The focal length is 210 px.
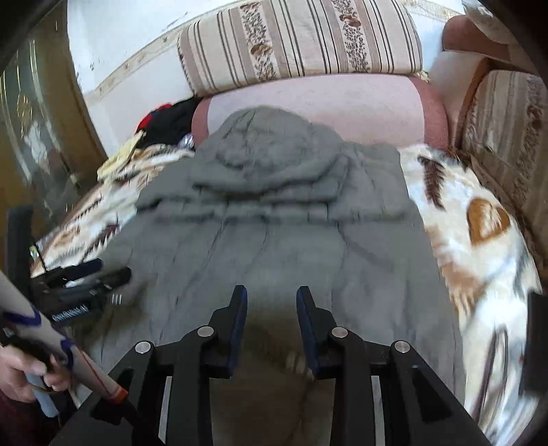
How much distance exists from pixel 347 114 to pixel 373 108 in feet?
0.238

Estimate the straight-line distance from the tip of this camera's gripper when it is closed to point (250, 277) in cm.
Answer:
9.3

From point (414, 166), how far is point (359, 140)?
6.81 inches

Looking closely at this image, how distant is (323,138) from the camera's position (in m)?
0.291

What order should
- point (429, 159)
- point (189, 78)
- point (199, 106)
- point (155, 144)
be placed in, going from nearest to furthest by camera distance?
point (429, 159)
point (189, 78)
point (199, 106)
point (155, 144)

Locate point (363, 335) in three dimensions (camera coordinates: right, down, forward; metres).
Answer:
(0.076, 0.081, 0.148)

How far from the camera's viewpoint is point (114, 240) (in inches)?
12.68

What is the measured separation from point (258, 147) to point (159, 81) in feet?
2.984

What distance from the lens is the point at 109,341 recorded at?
17.4 centimetres

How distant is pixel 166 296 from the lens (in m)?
0.215

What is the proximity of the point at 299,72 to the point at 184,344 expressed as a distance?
65.9cm

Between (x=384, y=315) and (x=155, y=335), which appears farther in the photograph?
(x=155, y=335)

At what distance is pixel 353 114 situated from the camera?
0.444 meters

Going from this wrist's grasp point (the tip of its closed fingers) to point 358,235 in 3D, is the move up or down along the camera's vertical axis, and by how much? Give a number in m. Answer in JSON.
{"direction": "up", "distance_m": 0.038}

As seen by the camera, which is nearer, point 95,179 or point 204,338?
point 204,338

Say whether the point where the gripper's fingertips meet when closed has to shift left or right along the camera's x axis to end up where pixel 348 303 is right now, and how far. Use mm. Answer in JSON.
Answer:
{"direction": "right", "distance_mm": 68}

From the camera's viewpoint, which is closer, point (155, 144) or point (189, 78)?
point (189, 78)

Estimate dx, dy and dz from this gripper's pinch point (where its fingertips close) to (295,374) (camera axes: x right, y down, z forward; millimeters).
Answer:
(19, 72, 11)

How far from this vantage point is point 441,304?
0.136 m

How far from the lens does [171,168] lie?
408mm

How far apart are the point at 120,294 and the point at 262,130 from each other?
1.079 feet

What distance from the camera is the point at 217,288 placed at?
0.705 ft

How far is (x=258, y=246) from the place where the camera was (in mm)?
251

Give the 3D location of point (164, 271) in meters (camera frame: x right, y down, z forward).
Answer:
(-0.137, 0.045, 0.246)

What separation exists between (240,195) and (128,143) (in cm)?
84.9

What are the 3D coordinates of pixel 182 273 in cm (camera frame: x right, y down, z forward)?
(-10.8, 4.5, 23.8)

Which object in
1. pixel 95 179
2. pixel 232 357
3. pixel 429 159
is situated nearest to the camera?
pixel 232 357
